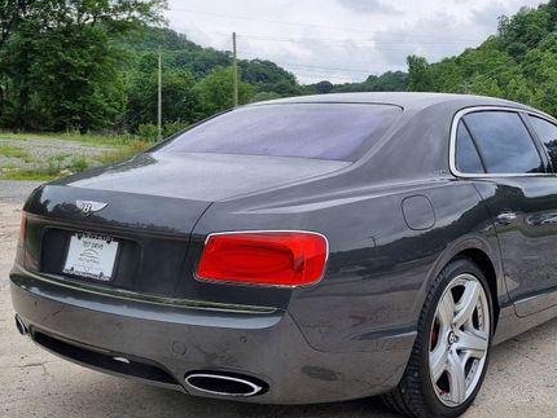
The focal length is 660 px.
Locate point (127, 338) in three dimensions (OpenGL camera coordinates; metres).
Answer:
(-0.54, -0.46, -2.43)

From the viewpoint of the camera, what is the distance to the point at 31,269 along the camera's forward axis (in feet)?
9.48

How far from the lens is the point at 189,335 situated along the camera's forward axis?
233 centimetres

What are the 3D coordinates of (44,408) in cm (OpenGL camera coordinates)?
(-106, -91, -314)

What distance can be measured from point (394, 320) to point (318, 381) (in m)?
0.38

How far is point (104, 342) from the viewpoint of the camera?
2.50m

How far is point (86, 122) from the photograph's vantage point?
57.2m

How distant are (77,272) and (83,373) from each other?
110 centimetres

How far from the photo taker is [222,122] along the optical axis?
12.5ft

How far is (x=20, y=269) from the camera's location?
2976mm

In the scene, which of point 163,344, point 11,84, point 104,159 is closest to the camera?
point 163,344

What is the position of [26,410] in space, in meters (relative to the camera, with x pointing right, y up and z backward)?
(-1.13, -0.91, -3.11)

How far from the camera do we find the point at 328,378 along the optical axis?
7.99ft

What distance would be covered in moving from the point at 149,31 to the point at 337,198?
184 feet

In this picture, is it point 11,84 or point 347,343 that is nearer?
point 347,343

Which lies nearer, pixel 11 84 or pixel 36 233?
pixel 36 233

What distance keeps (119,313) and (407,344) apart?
1.10 metres

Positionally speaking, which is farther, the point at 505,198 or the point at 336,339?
the point at 505,198

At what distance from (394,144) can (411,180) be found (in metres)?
0.21

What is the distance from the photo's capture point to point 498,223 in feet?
10.3

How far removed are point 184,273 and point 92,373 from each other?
4.81 feet

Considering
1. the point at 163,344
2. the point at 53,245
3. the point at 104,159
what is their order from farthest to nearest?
the point at 104,159
the point at 53,245
the point at 163,344

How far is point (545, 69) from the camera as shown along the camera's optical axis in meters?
69.1
